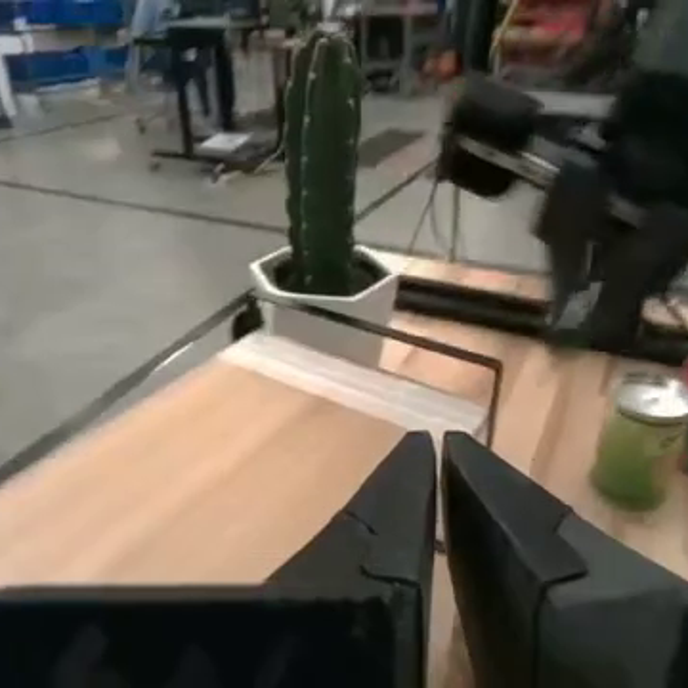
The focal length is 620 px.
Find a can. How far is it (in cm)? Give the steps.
Location: (654, 400)
Edges: (620, 504), (662, 375)
Size in the image = √((662 - 620)² + (504 - 375)²) = 136 px
Physical size ≈ 11.5 cm
Depth = focal length · physical size / size in the image = 620 · 11.5 / 136 = 52.4 cm
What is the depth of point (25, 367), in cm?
228.3
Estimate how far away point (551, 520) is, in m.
0.072
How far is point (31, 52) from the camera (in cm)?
548.9
